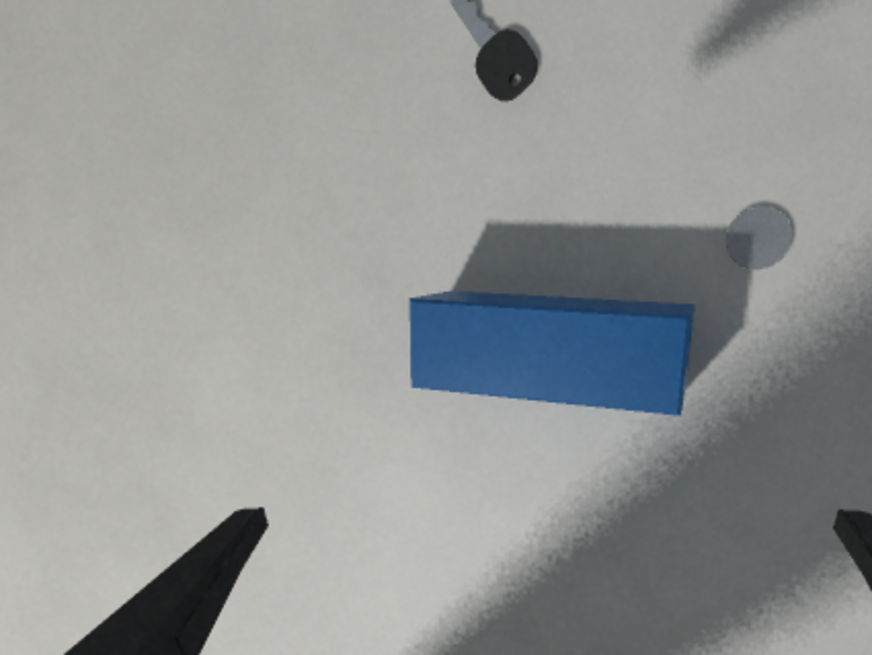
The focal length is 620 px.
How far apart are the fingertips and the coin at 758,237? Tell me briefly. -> Distance from the claw tips to the coin at 758,237 is estimated at 14 centimetres.
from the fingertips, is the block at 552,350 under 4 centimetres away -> no
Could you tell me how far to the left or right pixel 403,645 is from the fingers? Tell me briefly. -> With respect to the gripper tips, the lateral displacement of pixel 403,645 is 6 centimetres left.
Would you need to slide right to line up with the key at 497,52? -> no
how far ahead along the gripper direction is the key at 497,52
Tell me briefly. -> Along the tool axis, the key at 497,52 sits beyond the tool tip by 15 centimetres.
